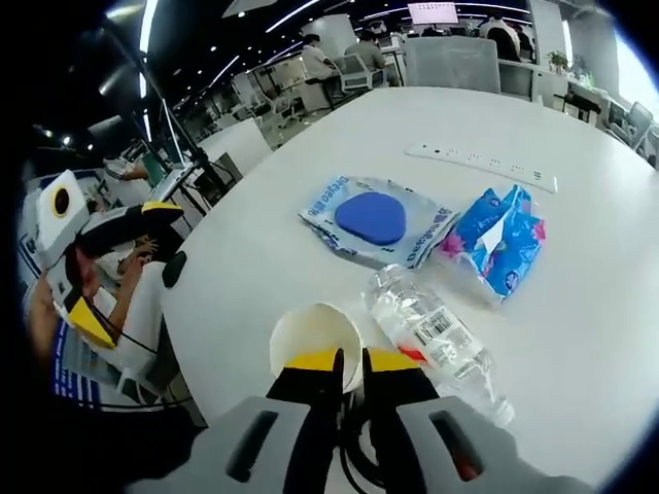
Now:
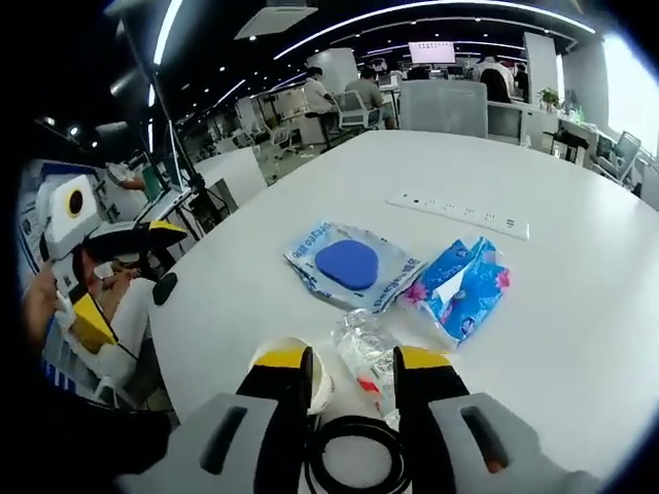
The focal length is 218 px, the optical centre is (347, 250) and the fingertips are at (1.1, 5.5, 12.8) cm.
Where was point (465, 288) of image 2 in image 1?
[505, 239]
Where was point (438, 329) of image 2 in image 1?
[481, 284]
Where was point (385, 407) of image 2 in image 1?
[435, 377]
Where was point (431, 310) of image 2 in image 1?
[474, 262]
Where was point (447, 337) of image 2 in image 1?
[491, 292]
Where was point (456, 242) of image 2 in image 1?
[488, 191]
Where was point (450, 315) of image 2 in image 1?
[492, 268]
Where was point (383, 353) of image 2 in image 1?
[427, 315]
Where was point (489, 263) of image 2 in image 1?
[525, 214]
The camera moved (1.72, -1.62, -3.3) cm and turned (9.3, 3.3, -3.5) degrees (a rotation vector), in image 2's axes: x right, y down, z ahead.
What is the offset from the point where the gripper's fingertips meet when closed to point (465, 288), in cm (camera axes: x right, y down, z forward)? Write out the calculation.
Same point in image 1: (505, 239)
Lens distortion: too large to triangulate
Estimated depth ≈ 23.0 cm
Right of the camera ≈ 14.0 cm
Down from the camera ≈ 4.5 cm
From the fingertips = (right, down, depth) - fingertips = (14.0, 4.5, 23.0) - (1.1, 5.5, 12.8) = (12.9, -1.0, 10.2) cm
Would closing now pinch that exact spot? no
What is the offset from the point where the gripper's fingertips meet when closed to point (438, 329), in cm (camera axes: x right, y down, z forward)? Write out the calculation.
Same point in image 1: (481, 284)
Lens distortion: too large to triangulate
Estimated depth ≈ 22.1 cm
Right of the camera ≈ 10.3 cm
Down from the camera ≈ 9.0 cm
From the fingertips = (right, down, depth) - fingertips = (10.3, 9.0, 22.1) - (1.1, 5.5, 12.8) = (9.2, 3.5, 9.3) cm
Would closing now pinch that exact spot? no
